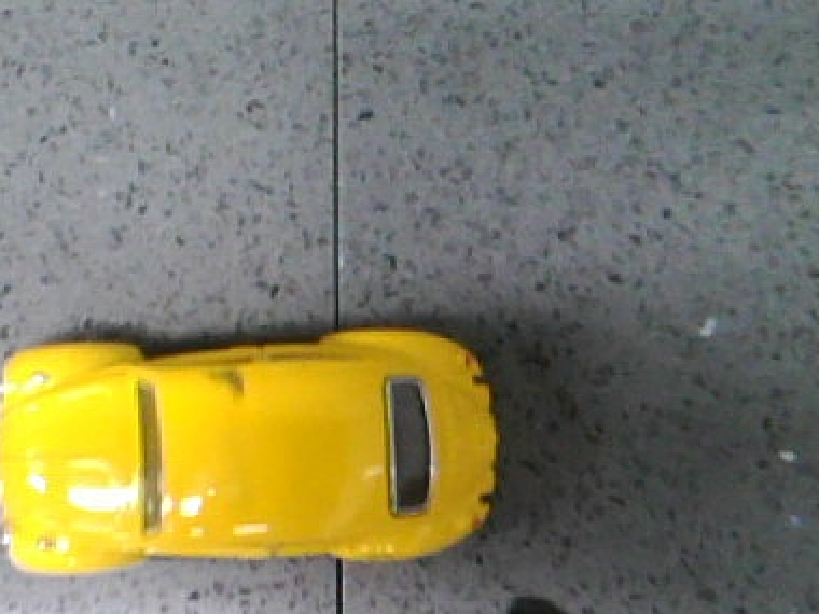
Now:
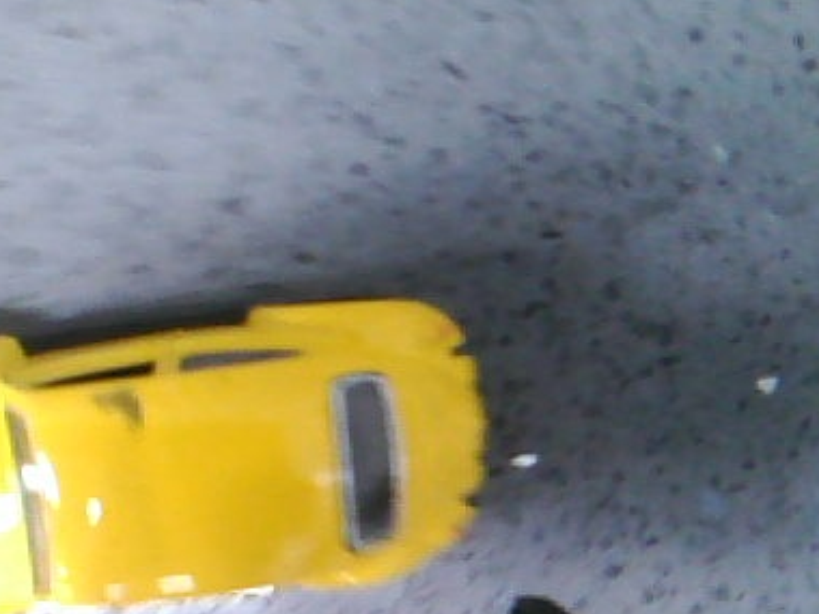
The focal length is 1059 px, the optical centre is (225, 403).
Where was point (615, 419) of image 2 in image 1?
out of view
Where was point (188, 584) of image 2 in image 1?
moved
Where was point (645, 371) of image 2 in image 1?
out of view
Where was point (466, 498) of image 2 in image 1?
moved
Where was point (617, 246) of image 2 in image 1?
out of view
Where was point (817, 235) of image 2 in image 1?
out of view
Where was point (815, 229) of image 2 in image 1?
out of view
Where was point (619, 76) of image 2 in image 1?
out of view
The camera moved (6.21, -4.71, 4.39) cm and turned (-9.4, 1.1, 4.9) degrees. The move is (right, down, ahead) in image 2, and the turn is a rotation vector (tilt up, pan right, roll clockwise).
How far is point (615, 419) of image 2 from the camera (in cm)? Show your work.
Same point in image 1: out of view, so can't triangulate
Estimated depth ≈ 18.3 cm
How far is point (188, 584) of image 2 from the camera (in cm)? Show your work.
Same point in image 1: it moved, so can't triangulate
Estimated depth ≈ 15.0 cm
